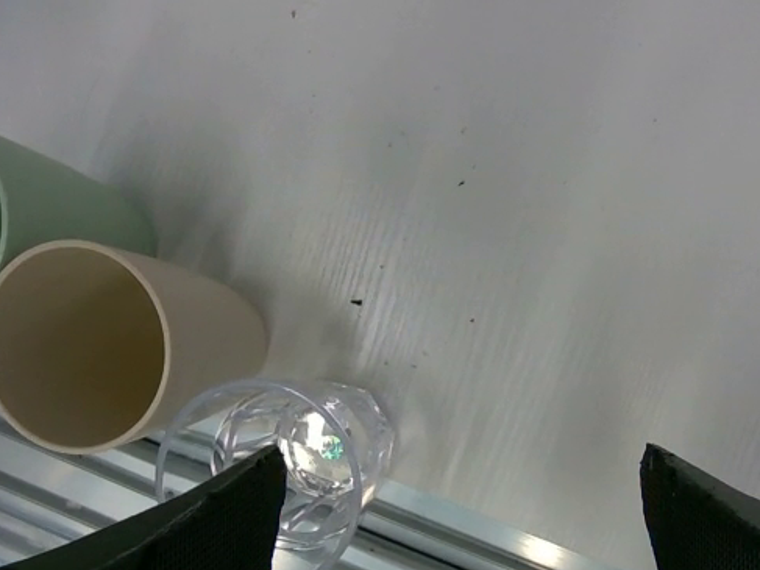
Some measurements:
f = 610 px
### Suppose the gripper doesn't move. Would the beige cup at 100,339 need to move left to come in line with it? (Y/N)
N

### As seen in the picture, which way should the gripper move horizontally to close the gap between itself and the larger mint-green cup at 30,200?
left

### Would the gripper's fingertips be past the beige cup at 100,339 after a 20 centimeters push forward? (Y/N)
Y

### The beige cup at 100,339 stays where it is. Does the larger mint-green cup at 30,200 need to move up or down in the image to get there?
down

